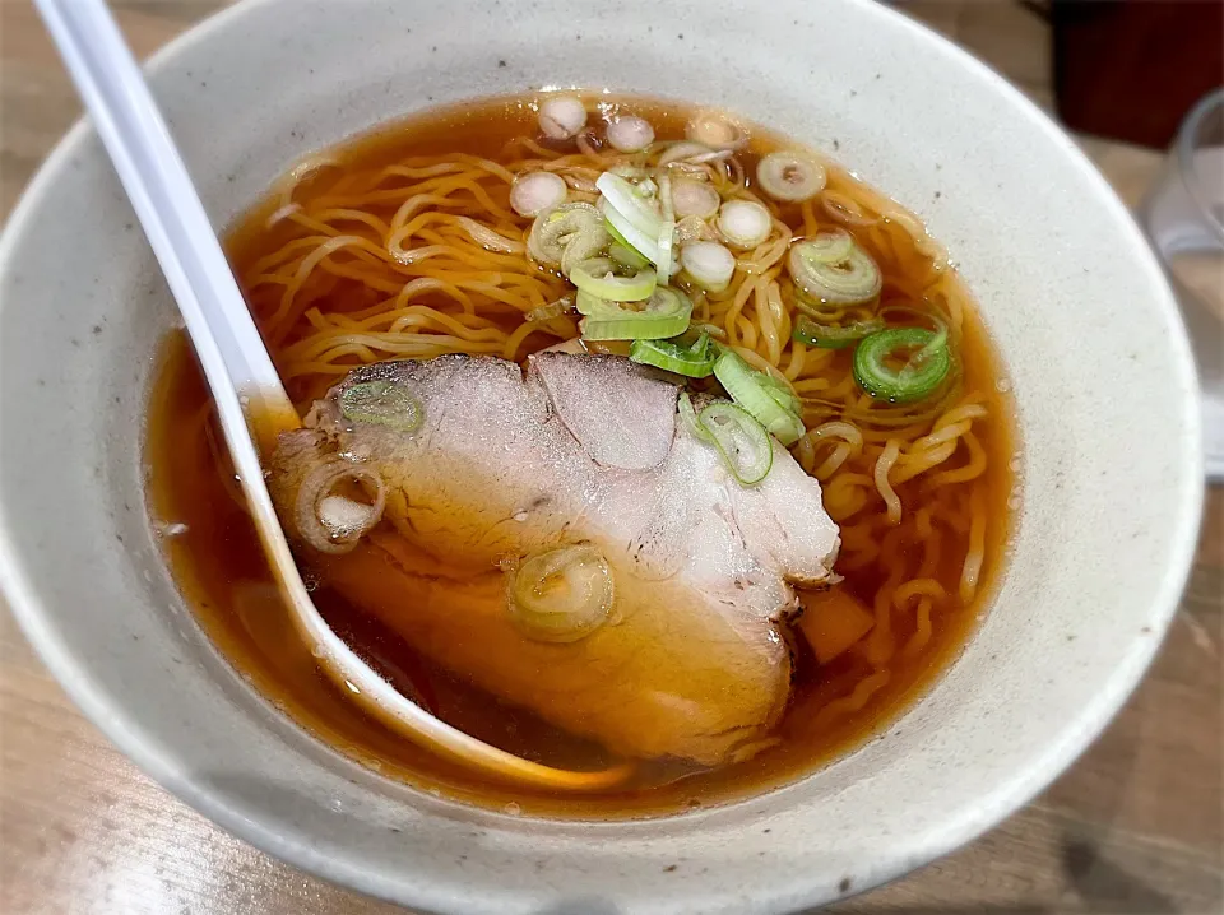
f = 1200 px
Q1. Using depth, how far is the green onion slice at column 636, row 316 from the chashu pork slice at column 542, row 498? I need it in cm.
A1. 3.8 cm

Q2. Checking: how far is the chashu pork slice at column 542, row 498 from my camera right now? I need it in cm.
A2. 21.8 cm

Q3. Find the depth of the green onion slice at column 636, row 316. I need it in cm.
A3. 22.3 cm

Q4. Tell me the distance from the viewpoint to the spot at pixel column 281, row 530. I need it in cm.
A4. 21.1 cm

Q5. How far is the spot at pixel column 524, row 463 from me, looking through this camera? I need it in cm.
A5. 22.0 cm

Q6. How far back from the lens is the spot at pixel column 1125, row 266? I need it in cm.
A6. 20.7 cm

